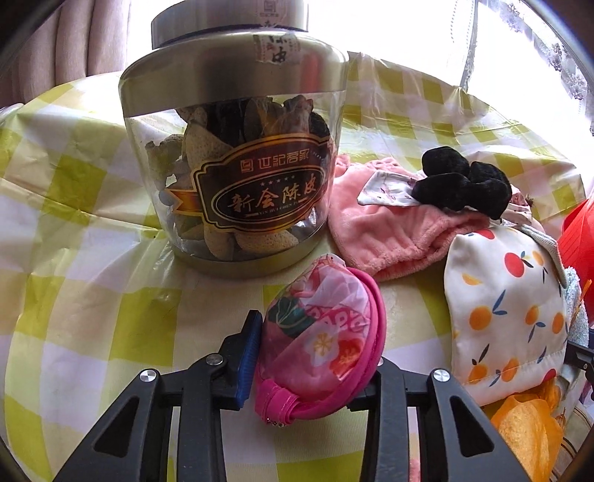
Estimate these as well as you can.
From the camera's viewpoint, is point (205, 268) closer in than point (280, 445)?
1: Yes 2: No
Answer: 2
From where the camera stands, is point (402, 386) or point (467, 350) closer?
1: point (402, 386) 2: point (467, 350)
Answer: 1
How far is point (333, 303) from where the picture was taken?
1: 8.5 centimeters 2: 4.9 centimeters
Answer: 1
